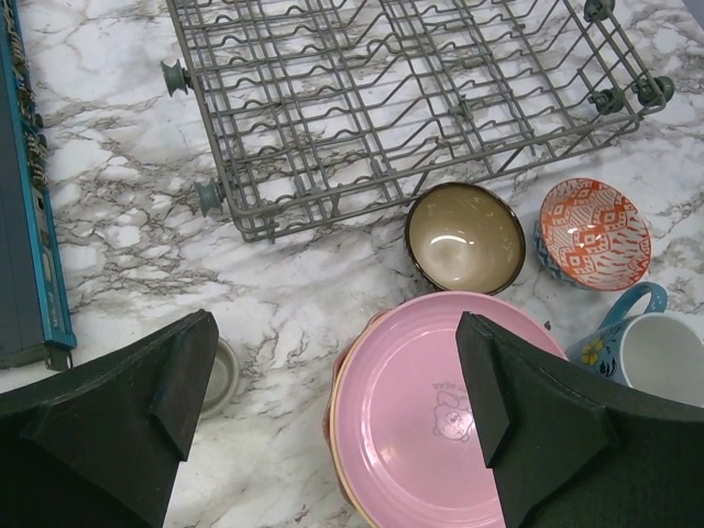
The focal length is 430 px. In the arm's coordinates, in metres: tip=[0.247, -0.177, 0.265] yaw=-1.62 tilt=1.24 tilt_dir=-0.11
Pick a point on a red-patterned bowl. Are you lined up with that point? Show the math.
Red-patterned bowl: at (595, 233)
Going straight down, the gripper lands at: (304, 389)
Gap right in the picture ~ 0.303 m
Gap up in the picture ~ 0.161 m
Picture right, in the arm's axes = (cos(yaw), sin(yaw)) = (cos(-1.62), sin(-1.62)) = (-0.049, -0.999)
Picture up, in the arm's axes = (-sin(yaw), cos(yaw)) = (0.999, -0.049)
Move = gap right * picture right + gap up * picture up = 0.303 * (-0.049, -0.999) + 0.161 * (0.999, -0.049) = (0.146, -0.311) m
New position = tip + move = (0.247, -0.177) + (0.146, -0.311) = (0.393, -0.488) m
Length of the move = sqrt(0.146**2 + (-0.311)**2) = 0.344 m
Lined up (within 0.02 m)? 0.344 >= 0.02, so no
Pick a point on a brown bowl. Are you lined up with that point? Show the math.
Brown bowl: at (465, 241)
Going straight down, the gripper lands at: (304, 389)
Gap right in the picture ~ 0.156 m
Gap up in the picture ~ 0.145 m
Picture right, in the arm's axes = (cos(yaw), sin(yaw)) = (cos(-1.62), sin(-1.62)) = (-0.049, -0.999)
Picture up, in the arm's axes = (-sin(yaw), cos(yaw)) = (0.999, -0.049)
Move = gap right * picture right + gap up * picture up = 0.156 * (-0.049, -0.999) + 0.145 * (0.999, -0.049) = (0.137, -0.163) m
New position = tip + move = (0.247, -0.177) + (0.137, -0.163) = (0.384, -0.340) m
Length of the move = sqrt(0.137**2 + (-0.163)**2) = 0.213 m
Lined up (within 0.02 m)? 0.213 >= 0.02, so no
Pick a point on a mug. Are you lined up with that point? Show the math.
Mug: at (649, 351)
Going straight down, the gripper lands at: (304, 389)
Gap right in the picture ~ 0.289 m
Gap up in the picture ~ 0.026 m
Picture right, in the arm's axes = (cos(yaw), sin(yaw)) = (cos(-1.62), sin(-1.62)) = (-0.049, -0.999)
Picture up, in the arm's axes = (-sin(yaw), cos(yaw)) = (0.999, -0.049)
Move = gap right * picture right + gap up * picture up = 0.289 * (-0.049, -0.999) + 0.026 * (0.999, -0.049) = (0.012, -0.290) m
New position = tip + move = (0.247, -0.177) + (0.012, -0.290) = (0.259, -0.467) m
Length of the move = sqrt(0.012**2 + (-0.290)**2) = 0.290 m
Lined up (within 0.02 m)? 0.290 >= 0.02, so no
